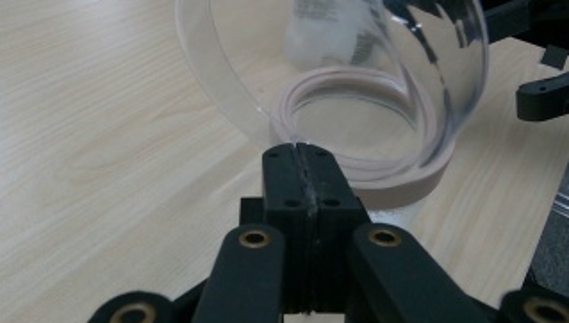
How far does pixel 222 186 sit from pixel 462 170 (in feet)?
0.564

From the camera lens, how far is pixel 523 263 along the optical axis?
23.5cm

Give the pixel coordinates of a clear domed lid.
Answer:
(332, 41)

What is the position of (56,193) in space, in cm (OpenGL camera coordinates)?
(-14.5, -2.0, -23.8)

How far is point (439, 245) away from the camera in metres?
0.239

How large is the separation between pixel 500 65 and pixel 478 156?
0.471ft

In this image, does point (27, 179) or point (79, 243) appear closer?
point (79, 243)

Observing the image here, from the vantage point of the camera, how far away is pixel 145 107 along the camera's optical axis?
303 mm

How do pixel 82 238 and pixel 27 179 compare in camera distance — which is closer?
pixel 82 238

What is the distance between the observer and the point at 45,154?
26.0cm

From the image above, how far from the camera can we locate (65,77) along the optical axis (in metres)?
0.323

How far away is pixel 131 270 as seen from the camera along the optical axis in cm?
20.8

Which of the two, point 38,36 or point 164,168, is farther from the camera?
point 38,36

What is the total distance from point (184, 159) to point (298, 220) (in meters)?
0.201

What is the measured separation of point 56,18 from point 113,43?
0.088m

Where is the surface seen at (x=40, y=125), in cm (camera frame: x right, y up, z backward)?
(-18.3, 2.7, -27.9)

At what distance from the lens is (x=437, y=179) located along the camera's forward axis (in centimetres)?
15.4

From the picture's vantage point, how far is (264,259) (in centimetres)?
6.7
